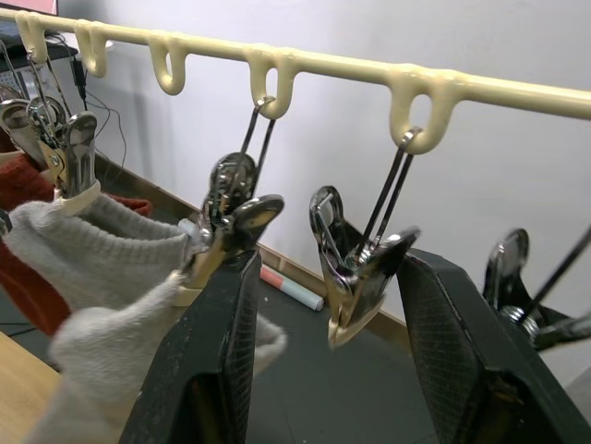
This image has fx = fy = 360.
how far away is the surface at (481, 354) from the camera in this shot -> 2.4 inches
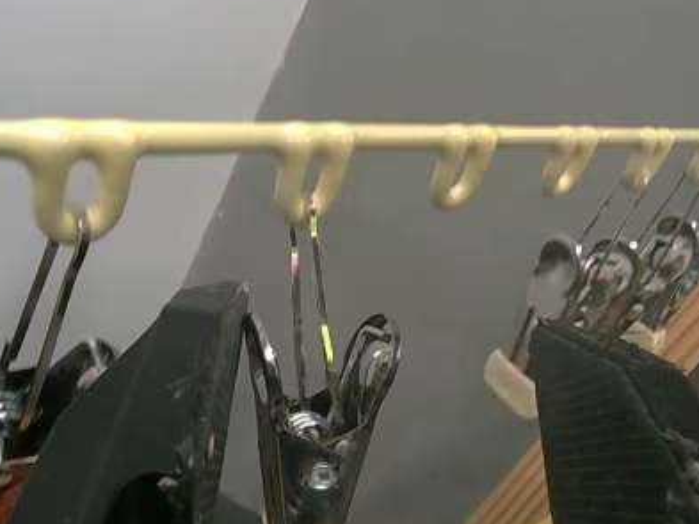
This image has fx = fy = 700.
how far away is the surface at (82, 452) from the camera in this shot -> 2.5 inches
